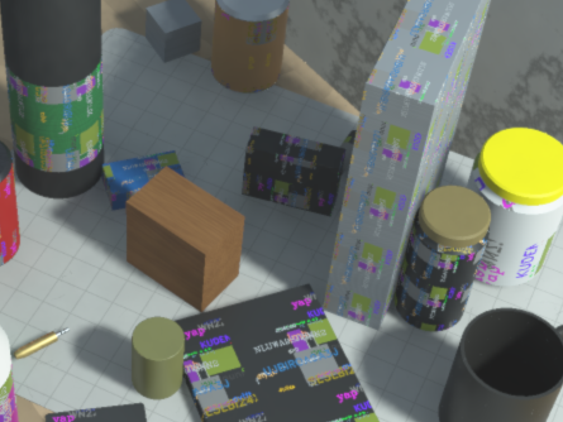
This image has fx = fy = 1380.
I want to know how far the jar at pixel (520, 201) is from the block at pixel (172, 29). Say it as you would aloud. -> Forty-three centimetres
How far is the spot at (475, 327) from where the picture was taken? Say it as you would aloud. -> One hundred sixteen centimetres
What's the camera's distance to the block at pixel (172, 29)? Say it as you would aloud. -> One hundred forty-three centimetres
